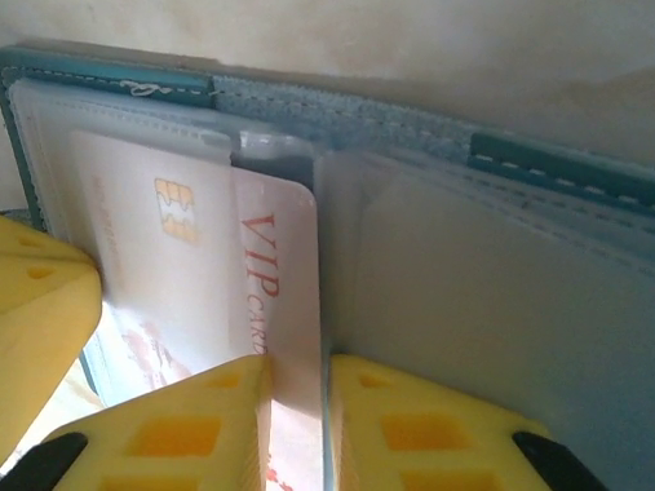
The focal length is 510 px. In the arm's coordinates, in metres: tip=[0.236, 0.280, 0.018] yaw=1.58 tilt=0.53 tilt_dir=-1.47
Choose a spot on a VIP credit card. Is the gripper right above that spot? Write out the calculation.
VIP credit card: pixel (278, 271)
Going straight down, the gripper lands at: (300, 378)
Offset right in the picture ≈ -0.005 m
Offset up in the picture ≈ 0.022 m
Picture right, in the arm's axes = (cos(yaw), sin(yaw)) = (cos(1.58), sin(1.58)) = (-0.009, 1.000)
Picture up, in the arm's axes = (-sin(yaw), cos(yaw)) = (-1.000, -0.009)
Move = offset right * picture right + offset up * picture up = -0.005 * (-0.009, 1.000) + 0.022 * (-1.000, -0.009) = (-0.022, -0.005) m
New position = tip + move = (0.236, 0.280) + (-0.022, -0.005) = (0.214, 0.275) m
Length of the move = sqrt((-0.022)^2 + (-0.005)^2) = 0.023 m
Lined up (within 0.02 m)? 0.023 >= 0.02, so no
